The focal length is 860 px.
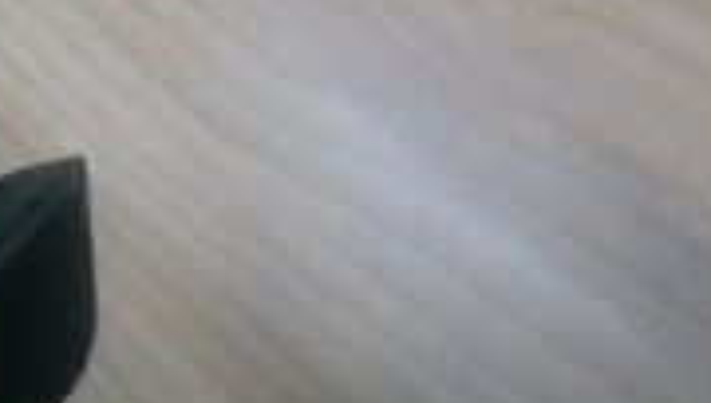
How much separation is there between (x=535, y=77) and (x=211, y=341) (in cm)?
8.2

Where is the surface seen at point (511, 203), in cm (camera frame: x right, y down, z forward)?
(2.9, 0.0, 16.0)

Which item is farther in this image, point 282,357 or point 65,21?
point 65,21

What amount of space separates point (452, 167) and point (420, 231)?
1.5 centimetres

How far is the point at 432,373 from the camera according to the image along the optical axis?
0.482 feet

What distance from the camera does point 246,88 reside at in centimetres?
17.7

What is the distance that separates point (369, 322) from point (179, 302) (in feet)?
0.113

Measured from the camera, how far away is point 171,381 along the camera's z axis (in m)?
0.149

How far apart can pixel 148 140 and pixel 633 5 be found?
10.4 cm

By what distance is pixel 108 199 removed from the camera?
6.57 inches

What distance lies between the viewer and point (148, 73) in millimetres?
180

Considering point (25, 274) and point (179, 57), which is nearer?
point (25, 274)

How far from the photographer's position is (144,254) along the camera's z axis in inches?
6.32

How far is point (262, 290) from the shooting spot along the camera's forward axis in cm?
15.6

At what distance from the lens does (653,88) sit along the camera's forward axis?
0.170 m

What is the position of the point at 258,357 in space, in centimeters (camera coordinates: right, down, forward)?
(-1.7, 2.7, 15.0)

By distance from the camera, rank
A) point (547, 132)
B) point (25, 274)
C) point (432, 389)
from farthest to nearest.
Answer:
point (547, 132), point (432, 389), point (25, 274)

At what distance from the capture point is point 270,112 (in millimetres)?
173

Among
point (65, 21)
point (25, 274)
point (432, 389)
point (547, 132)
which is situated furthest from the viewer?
point (65, 21)

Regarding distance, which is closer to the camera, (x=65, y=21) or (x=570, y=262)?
(x=570, y=262)

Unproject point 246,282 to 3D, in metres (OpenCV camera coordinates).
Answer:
(-0.020, 0.015, 0.157)

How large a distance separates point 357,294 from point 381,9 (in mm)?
65

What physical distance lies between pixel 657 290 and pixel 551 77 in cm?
4.8
